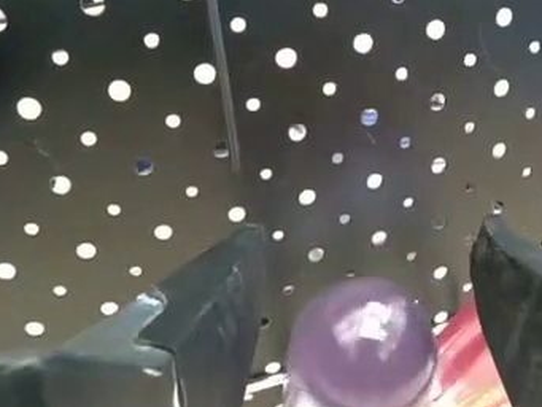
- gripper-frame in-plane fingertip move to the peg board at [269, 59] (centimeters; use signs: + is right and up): (-2.6, 3.0)
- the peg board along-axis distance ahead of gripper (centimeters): 6.6
